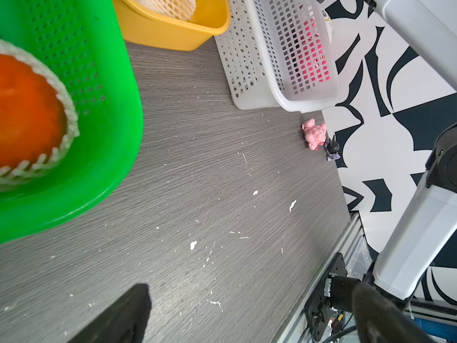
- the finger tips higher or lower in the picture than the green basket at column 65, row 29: lower
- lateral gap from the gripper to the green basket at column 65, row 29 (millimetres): 124 to the left
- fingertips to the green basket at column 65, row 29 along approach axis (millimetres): 110
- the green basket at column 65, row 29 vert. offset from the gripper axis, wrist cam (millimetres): 108 up
